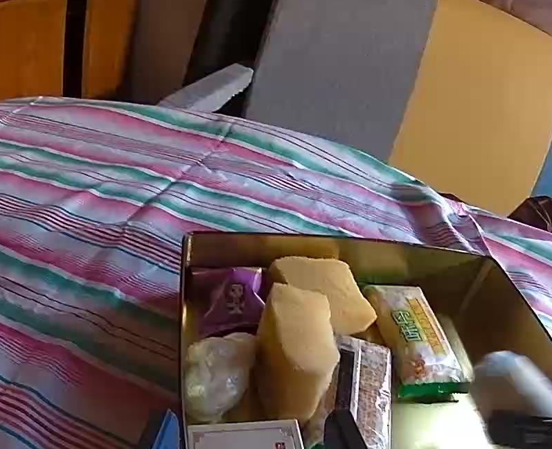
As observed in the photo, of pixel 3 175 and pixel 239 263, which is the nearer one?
pixel 239 263

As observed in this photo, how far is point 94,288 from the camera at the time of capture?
294 mm

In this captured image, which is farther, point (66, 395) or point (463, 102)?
point (463, 102)

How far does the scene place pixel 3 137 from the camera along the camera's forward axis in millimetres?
482

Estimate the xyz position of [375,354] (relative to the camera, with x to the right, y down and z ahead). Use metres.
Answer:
(0.068, 0.085, 0.271)

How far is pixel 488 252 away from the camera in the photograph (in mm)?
419

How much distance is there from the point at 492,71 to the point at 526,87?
0.097 metres

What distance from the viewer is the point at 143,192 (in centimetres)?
41.4

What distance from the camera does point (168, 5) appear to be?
1.217 m

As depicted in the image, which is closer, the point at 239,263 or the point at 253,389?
the point at 253,389

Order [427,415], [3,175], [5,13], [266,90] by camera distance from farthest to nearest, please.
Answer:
[266,90]
[5,13]
[3,175]
[427,415]

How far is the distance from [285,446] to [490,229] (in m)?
0.526

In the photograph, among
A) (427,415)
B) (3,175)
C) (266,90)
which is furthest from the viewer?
(266,90)

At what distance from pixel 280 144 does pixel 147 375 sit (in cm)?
36.5

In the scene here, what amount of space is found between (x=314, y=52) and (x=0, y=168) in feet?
2.542

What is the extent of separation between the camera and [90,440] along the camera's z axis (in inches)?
7.64

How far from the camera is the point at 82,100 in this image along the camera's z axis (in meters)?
0.585

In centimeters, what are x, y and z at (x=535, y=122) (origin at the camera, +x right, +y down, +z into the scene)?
(63.6, -27.9, 89.8)

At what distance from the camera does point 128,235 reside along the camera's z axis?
35.1cm

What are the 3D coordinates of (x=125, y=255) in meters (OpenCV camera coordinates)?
(-0.122, 0.023, 0.330)

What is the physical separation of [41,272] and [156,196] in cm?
14.8

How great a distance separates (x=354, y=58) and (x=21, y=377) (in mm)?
958

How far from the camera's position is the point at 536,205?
0.727 m
